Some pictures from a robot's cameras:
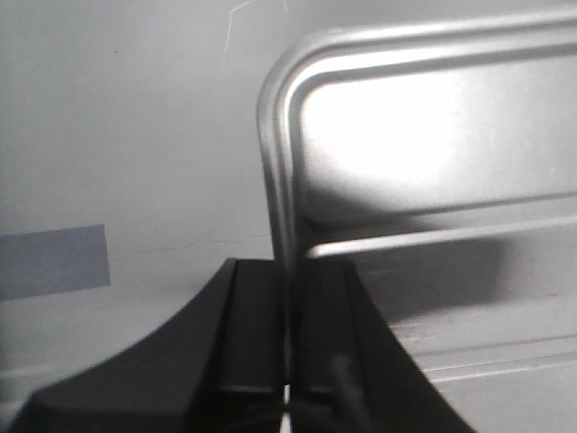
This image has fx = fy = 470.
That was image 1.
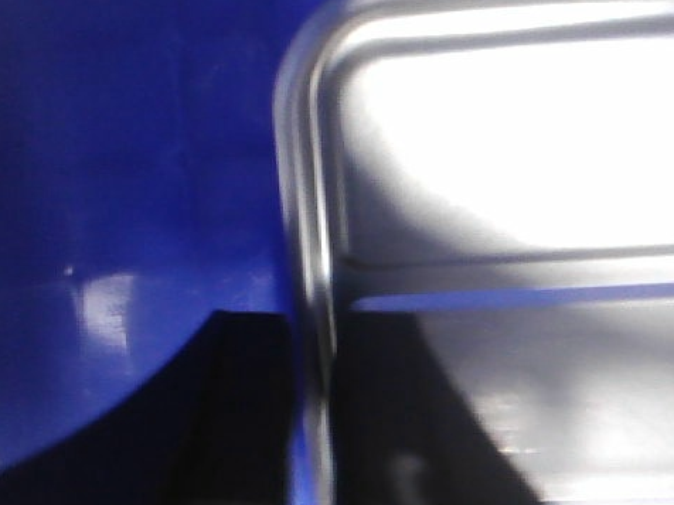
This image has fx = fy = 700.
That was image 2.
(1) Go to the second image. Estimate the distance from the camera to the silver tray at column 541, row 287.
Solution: approximately 122 millimeters
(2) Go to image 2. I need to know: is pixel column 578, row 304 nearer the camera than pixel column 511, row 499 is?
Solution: no
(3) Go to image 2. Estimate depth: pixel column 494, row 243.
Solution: approximately 118 millimeters
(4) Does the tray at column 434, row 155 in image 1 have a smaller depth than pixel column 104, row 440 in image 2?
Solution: no
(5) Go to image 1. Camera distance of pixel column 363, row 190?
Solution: approximately 119 millimeters
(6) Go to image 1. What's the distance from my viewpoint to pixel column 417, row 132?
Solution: approximately 117 millimeters
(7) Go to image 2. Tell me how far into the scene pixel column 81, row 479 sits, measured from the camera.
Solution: approximately 65 millimeters
